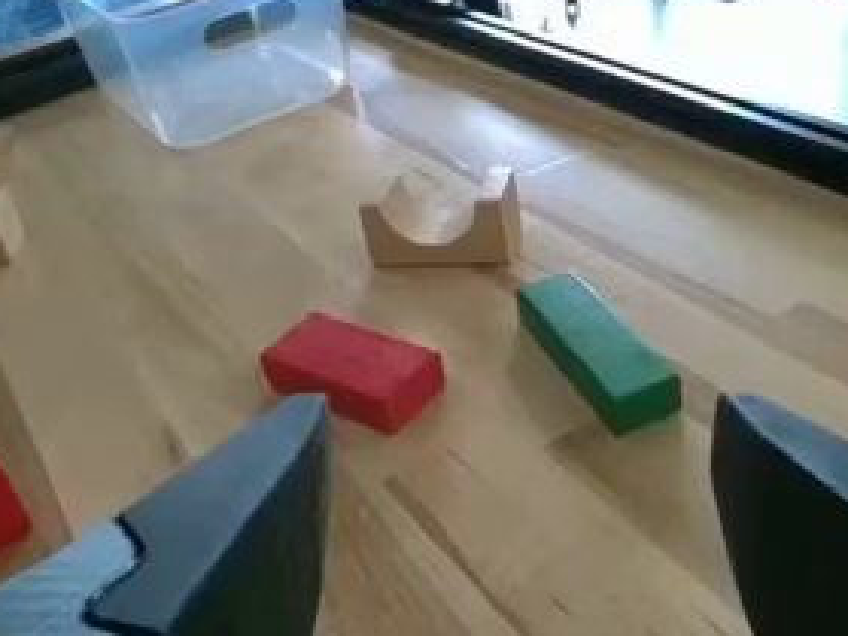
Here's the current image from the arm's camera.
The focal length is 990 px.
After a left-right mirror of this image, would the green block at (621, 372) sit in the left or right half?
Left
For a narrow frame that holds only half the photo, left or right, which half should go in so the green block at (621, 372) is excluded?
Left
